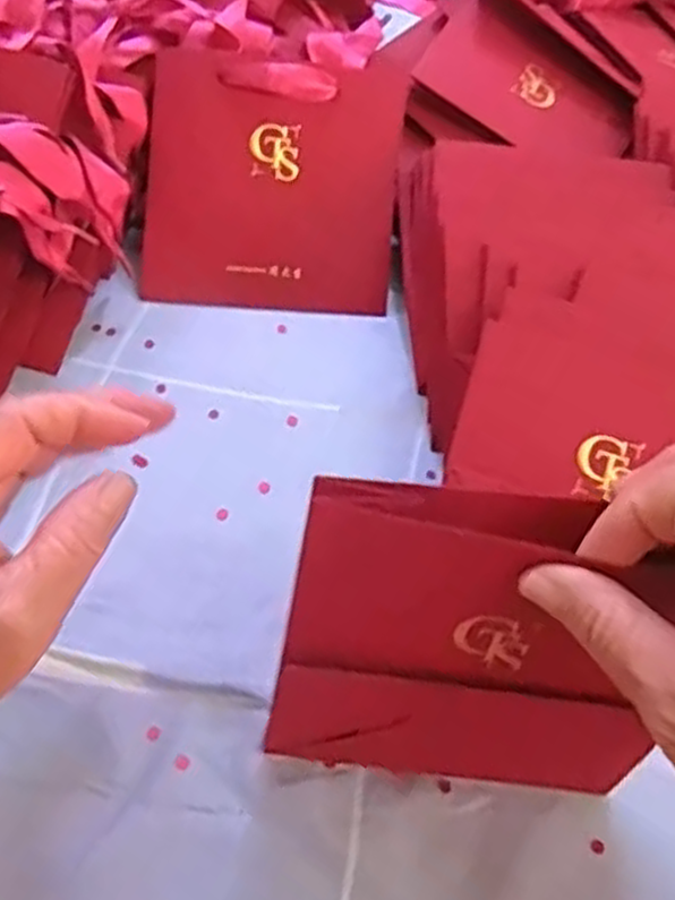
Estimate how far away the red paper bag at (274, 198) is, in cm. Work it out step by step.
Edge pixels: (145, 186), (395, 186)
Real size ≈ 13.8 cm
Size in the image = 395 - 145 = 250 px
Focal length ≈ 830 px
Distance = focal length * real size / size in the image = 830 * 13.8 / 250 = 45.8 cm
